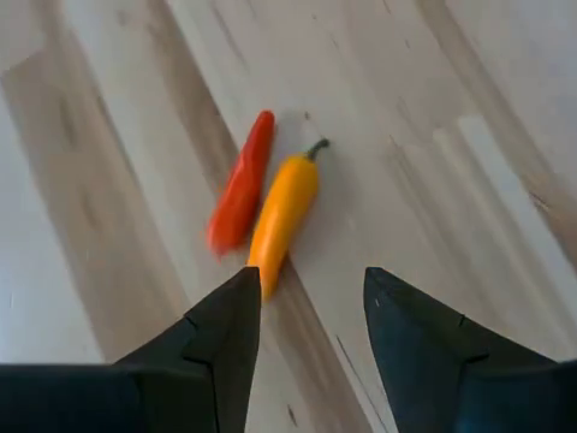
Q: Check whether the red pepper at column 241, row 197 lies right of the TCP. Reply YES or NO.
A: NO
Q: By how much should the gripper move forward to bring its tips level with the red pepper at column 241, row 197?
A: Approx. 4.9cm
Q: How far is the small orange pepper at column 281, row 217 in front of your fingers, counting only the direction they point?
A: Approx. 3.9cm
Q: how much sideways and how much vertical for the gripper to target the small orange pepper at column 281, row 217
A: 1.0cm to the left; 0.7cm up
